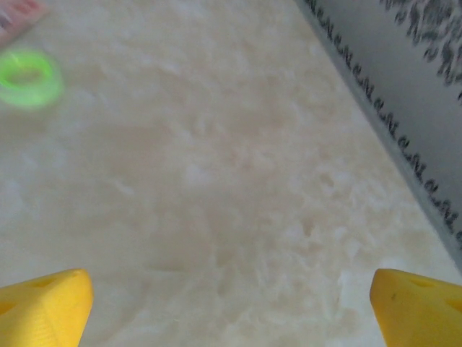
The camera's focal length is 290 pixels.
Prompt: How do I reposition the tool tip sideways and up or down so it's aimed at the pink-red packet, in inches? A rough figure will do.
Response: Shift 7in to the left and 4in up.

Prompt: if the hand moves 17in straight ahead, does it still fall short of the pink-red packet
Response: No.

